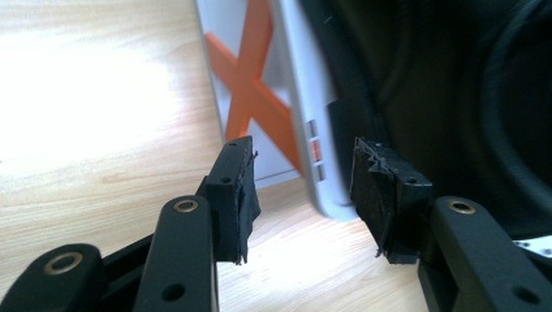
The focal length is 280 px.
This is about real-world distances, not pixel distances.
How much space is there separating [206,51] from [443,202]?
0.947 feet

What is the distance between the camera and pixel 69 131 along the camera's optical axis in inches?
10.09

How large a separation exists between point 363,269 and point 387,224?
0.37 m

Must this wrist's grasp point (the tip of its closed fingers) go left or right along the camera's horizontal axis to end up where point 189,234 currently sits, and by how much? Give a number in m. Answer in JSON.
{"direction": "left", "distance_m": 0.029}

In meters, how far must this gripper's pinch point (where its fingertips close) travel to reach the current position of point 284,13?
0.09

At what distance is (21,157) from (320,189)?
0.26 metres

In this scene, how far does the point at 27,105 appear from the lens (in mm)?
244

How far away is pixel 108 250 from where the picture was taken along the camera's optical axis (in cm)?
27.1

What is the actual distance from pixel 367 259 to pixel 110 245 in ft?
1.10

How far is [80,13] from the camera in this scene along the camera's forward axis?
0.26 meters

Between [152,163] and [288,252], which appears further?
[288,252]

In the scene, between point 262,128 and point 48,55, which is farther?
point 48,55

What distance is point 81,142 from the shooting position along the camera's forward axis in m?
0.26

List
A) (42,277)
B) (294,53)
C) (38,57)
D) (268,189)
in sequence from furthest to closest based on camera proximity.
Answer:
(268,189) → (38,57) → (294,53) → (42,277)

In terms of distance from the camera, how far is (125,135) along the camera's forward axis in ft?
0.90

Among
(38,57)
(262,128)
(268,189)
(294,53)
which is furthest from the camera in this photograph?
(268,189)

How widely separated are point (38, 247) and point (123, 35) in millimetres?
209

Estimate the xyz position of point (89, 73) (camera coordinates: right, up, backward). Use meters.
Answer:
(-0.174, 0.077, -0.261)

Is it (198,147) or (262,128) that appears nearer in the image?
(262,128)

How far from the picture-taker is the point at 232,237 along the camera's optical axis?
0.261ft

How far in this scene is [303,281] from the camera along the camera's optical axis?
0.37 metres

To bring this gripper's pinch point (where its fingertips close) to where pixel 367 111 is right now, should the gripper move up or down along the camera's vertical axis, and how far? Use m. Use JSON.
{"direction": "up", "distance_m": 0.028}

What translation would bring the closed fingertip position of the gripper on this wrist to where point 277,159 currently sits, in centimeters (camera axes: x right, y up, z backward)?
(-0.8, -0.2, -22.8)

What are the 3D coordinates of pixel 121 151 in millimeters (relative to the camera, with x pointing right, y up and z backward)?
(-150, 5, -274)

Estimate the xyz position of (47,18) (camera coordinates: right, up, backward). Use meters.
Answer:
(-0.201, 0.121, -0.247)

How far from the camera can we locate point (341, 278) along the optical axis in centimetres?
39.5

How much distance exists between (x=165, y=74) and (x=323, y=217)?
259 millimetres
